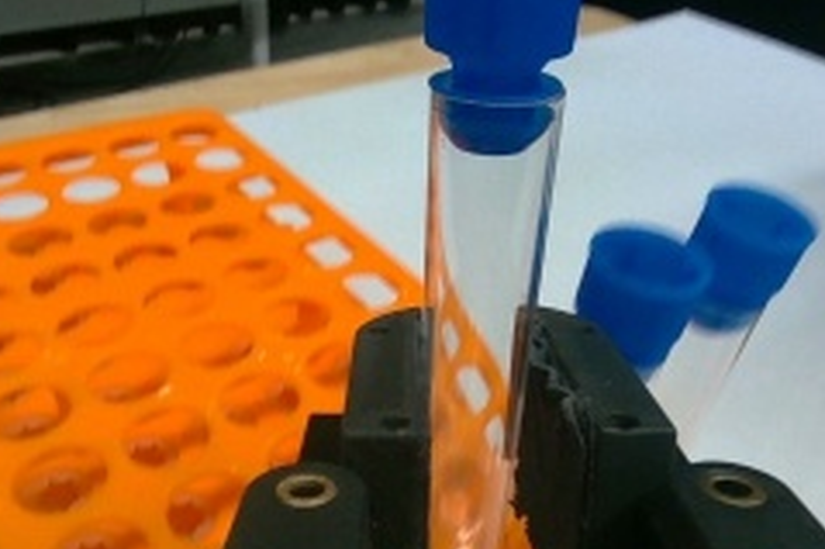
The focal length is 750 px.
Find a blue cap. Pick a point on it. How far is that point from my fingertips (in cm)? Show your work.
Where the fingertips would meet: at (468, 399), depth ~ 11.4 cm
Blue cap: at (650, 271), depth ~ 9.9 cm
Ahead = object depth - fingertip depth = 9.9 - 11.4 = -1.5 cm
Right of the fingertips ~ 2.3 cm
Down from the fingertips ~ -1.8 cm
Distance = sqrt(ahead**2 + right**2 + down**2) = sqrt((-1.5)**2 + 2.3**2 + (-1.8)**2) = 3.3 cm
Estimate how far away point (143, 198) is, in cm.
23.5
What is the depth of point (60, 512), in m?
0.14
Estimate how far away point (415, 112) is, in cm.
41.9
